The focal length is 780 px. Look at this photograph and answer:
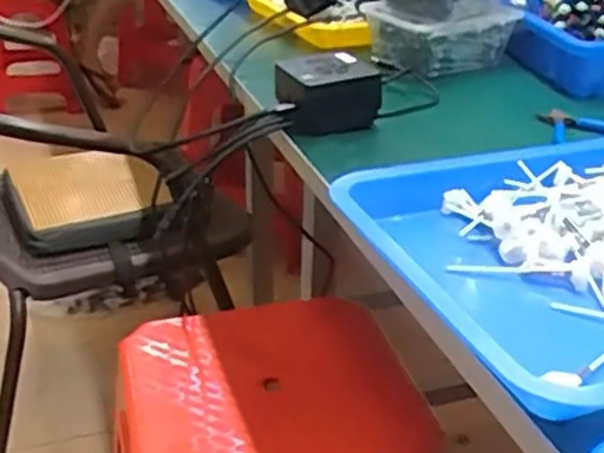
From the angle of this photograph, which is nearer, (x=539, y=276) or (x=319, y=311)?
(x=539, y=276)

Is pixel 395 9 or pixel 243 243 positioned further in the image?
pixel 243 243

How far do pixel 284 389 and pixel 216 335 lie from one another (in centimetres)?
11.3

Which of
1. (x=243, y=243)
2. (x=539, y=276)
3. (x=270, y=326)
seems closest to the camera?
(x=539, y=276)

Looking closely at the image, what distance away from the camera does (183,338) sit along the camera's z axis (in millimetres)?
917

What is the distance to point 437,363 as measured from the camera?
5.065ft

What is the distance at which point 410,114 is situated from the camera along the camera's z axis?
2.671 feet

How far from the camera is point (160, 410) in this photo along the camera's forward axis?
0.810 m

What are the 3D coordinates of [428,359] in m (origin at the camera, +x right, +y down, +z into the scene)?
(0.255, 0.268, 1.560)

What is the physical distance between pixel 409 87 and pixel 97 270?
0.635 m

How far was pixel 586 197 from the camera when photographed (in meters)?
0.556

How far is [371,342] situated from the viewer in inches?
34.98

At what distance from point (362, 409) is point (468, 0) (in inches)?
19.01

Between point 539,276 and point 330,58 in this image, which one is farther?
point 330,58

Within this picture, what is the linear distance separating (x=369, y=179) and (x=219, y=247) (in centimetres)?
76.5

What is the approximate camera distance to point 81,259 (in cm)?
129.0

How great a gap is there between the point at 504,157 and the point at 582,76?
0.319 metres

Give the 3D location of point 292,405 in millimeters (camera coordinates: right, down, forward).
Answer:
(-9, 191, 838)

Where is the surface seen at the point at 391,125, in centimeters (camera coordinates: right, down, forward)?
(9.0, -10.1, 78.0)

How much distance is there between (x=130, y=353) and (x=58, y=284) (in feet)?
1.224

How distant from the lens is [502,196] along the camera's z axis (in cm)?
57.3

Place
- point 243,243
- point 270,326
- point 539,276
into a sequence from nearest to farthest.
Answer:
point 539,276 < point 270,326 < point 243,243

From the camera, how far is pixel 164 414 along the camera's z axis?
0.801 metres
